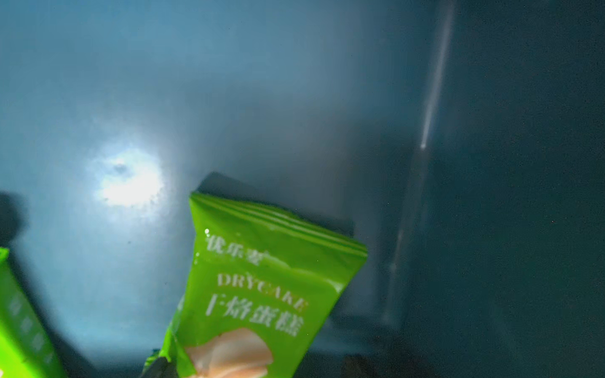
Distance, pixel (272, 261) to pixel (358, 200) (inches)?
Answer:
1.4 inches.
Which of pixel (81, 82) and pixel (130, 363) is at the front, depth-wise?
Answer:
Pixel (81, 82).
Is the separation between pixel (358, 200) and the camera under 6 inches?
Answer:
Yep.
